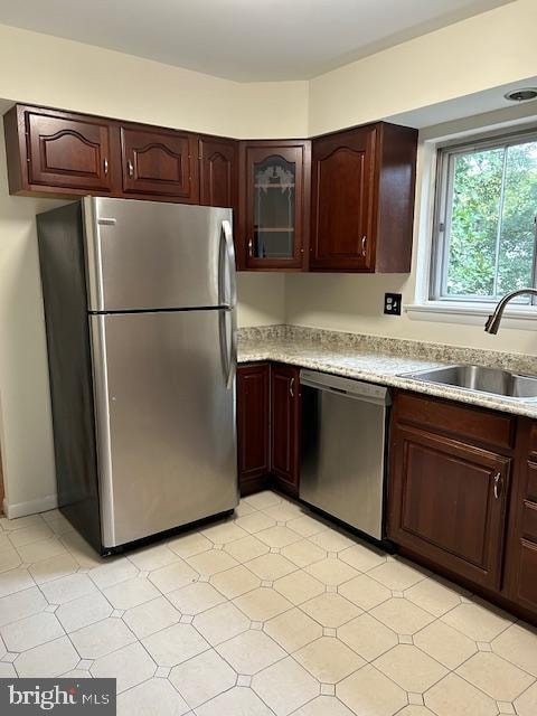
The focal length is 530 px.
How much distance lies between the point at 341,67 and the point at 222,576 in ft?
8.39

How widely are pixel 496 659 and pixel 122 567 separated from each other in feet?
5.08

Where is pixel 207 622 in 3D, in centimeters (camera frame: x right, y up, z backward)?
(-23, -100, -200)

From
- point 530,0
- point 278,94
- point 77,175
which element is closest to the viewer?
point 530,0

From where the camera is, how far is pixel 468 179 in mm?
2691

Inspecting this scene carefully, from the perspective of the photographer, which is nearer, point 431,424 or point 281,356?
point 431,424

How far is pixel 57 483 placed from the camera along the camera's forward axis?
292 centimetres

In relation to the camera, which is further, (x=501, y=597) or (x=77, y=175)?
(x=77, y=175)

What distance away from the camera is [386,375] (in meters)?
2.36

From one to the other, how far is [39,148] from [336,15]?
4.64ft

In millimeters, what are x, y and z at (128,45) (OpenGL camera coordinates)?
(-656, 1460, -2459)

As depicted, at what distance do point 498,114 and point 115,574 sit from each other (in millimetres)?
2698

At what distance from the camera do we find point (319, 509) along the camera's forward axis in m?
2.81

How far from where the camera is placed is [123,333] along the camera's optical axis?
2.27 metres

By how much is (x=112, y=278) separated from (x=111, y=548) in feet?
4.05

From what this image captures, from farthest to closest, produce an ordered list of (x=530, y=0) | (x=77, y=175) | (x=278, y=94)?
(x=278, y=94) > (x=77, y=175) > (x=530, y=0)

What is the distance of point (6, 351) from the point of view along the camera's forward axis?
271 cm

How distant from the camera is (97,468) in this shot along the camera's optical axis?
2.36 meters

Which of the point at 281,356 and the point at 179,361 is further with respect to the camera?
the point at 281,356

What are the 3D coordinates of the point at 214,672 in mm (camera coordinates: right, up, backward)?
(-180, -1044, -1746)

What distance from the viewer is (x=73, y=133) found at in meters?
2.47

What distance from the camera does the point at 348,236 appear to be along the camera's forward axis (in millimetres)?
2791

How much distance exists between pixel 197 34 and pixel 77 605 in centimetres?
248
